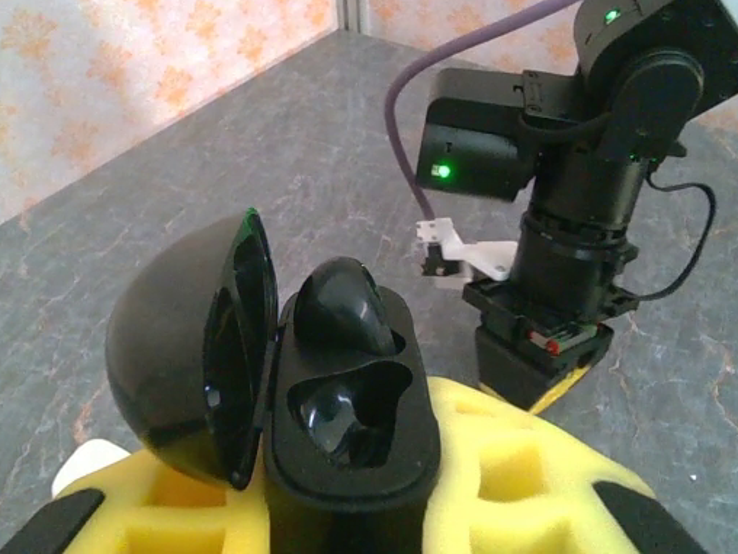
Is the black earbud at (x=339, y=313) or the round lid longer in real life?

the round lid

camera fixed. does the round lid move left or right to get centred horizontally?

right

The black earbud: which way does the round lid have to move to get there, right or left?

right

Which way must the small black charging case at (x=209, y=372) move to reach the black earbud, left or right?

right

